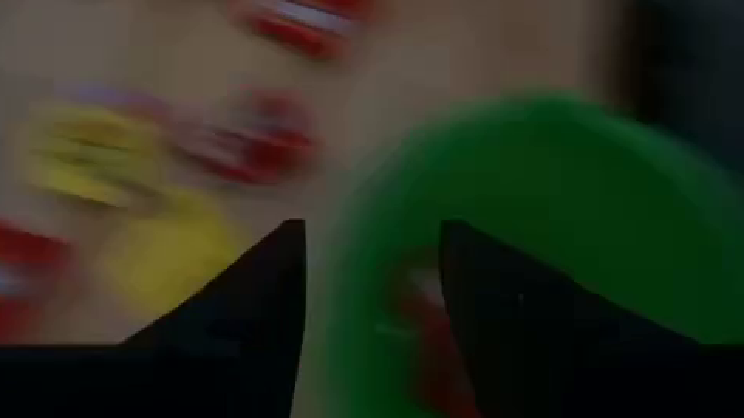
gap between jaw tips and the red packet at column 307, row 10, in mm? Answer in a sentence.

The distance from the fingertips to the red packet at column 307, row 10 is 271 mm.

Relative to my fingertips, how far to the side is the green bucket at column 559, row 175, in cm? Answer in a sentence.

Centering the tool tip on the green bucket at column 559, row 175 calls for a sideways translation of 8.2 cm right.

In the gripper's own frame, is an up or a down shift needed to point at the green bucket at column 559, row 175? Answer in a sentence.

To aim directly at the green bucket at column 559, row 175, the end effector must shift, in its own frame, down.

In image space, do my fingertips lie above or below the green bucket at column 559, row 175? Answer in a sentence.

In the photo, the fingertips are below the green bucket at column 559, row 175.

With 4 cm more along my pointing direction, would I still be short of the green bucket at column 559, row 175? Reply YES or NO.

YES

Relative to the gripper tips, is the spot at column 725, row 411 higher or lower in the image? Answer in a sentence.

In the image, the spot at column 725, row 411 appears lower than the gripper tips.

